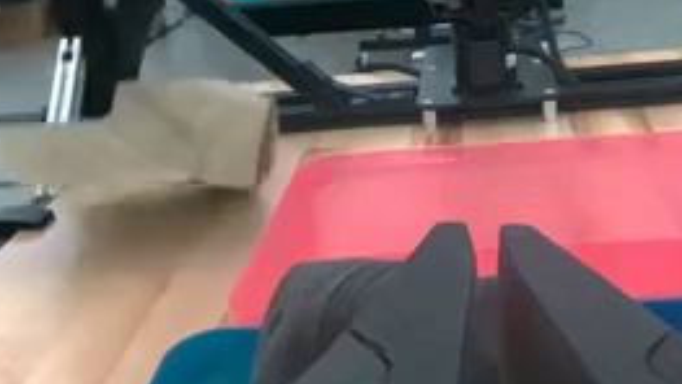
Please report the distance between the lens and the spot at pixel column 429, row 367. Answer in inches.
2.7 in.
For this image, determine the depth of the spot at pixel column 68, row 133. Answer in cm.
62.3 cm.
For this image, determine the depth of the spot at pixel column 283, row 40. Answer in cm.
112.4 cm.
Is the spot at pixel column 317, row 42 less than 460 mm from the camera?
Nope.
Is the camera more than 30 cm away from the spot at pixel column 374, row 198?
Yep.
